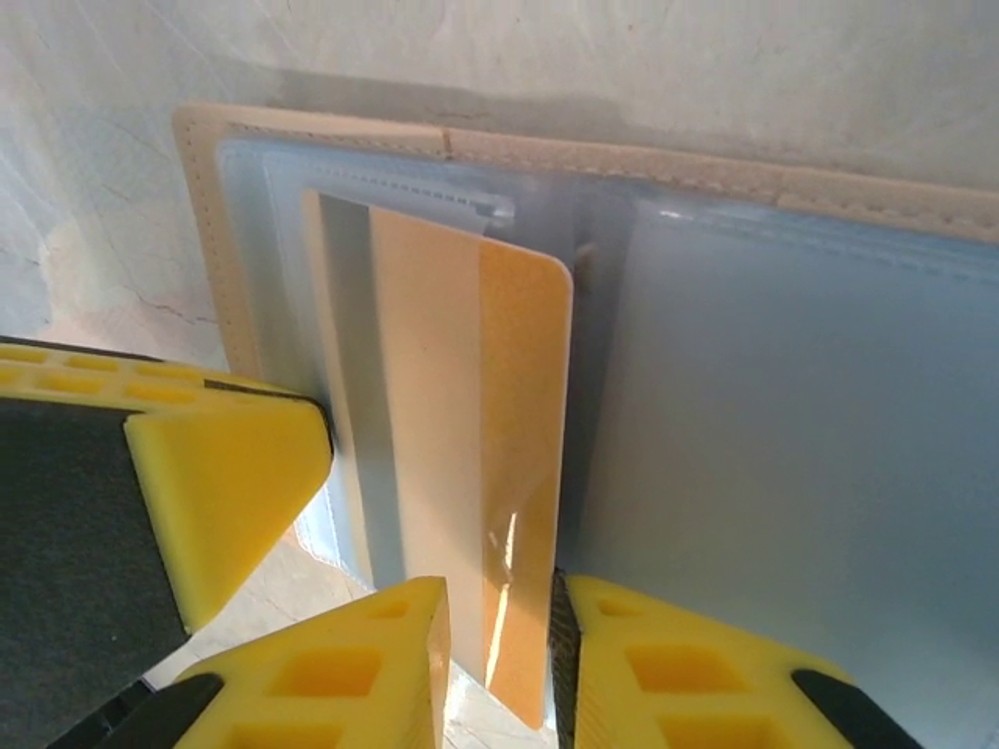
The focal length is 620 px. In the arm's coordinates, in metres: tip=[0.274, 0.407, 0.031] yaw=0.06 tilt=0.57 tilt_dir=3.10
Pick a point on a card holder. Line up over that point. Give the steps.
Card holder: at (782, 406)
Where the gripper would land: (523, 583)
Error right in the picture ≈ 0.032 m
Error up in the picture ≈ 0.038 m
Picture right, in the arm's axes = (cos(yaw), sin(yaw)) = (cos(0.06), sin(0.06)) = (0.998, 0.060)
Picture up, in the arm's axes = (-sin(yaw), cos(yaw)) = (-0.060, 0.998)
Move = error right × picture right + error up × picture up = 0.032 × (0.998, 0.060) + 0.038 × (-0.060, 0.998) = (0.030, 0.040) m
New position = tip + move = (0.274, 0.407) + (0.030, 0.040) = (0.304, 0.447) m
Distance to move = √(0.030² + 0.040²) = 0.050 m
Already lined up (within 0.02 m)? 0.050 ≥ 0.02, so no
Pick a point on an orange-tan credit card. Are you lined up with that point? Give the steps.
Orange-tan credit card: at (467, 375)
Where the gripper would land: (523, 583)
Error right in the picture ≈ -0.009 m
Error up in the picture ≈ 0.035 m
Picture right, in the arm's axes = (cos(yaw), sin(yaw)) = (cos(0.06), sin(0.06)) = (0.998, 0.060)
Picture up, in the arm's axes = (-sin(yaw), cos(yaw)) = (-0.060, 0.998)
Move = error right × picture right + error up × picture up = -0.009 × (0.998, 0.060) + 0.035 × (-0.060, 0.998) = (-0.011, 0.034) m
New position = tip + move = (0.274, 0.407) + (-0.011, 0.034) = (0.263, 0.441) m
Distance to move = √((-0.011)² + 0.034²) = 0.036 m
Lined up (within 0.02 m)? 0.036 ≥ 0.02, so no
